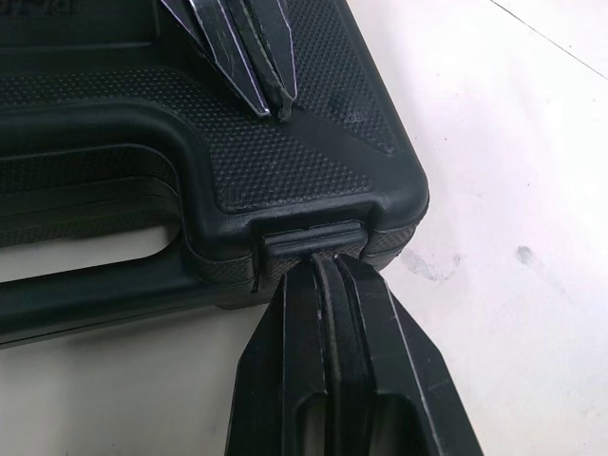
- The spot at (29, 250) is it farther from camera than the small latch @ (312, 241)? Return a boolean.
- true
- The spot at (331, 167) is it farther from camera than the spot at (297, 315)? Return a boolean.
- true
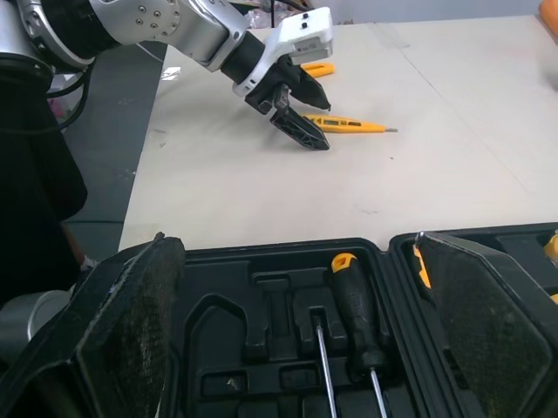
- The spot at (169, 151) is it farther from camera than the spot at (177, 358)? Return a boolean.
- true
- The screwdrivers @ (349, 322) is it farther from camera than the spot at (508, 388)? Return a boolean.
- true
